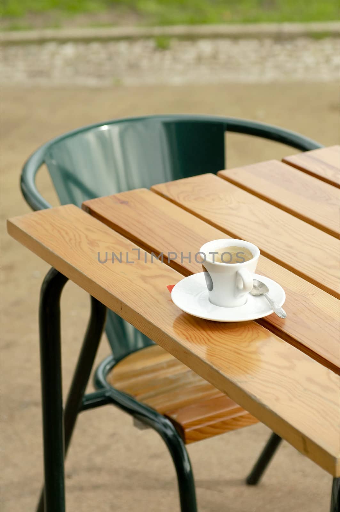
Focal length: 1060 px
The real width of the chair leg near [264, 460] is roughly 0.02 m.
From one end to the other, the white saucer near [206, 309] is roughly 0.12 m.
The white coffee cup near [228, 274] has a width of 0.07 m.
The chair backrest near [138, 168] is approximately 0.45 m in width.
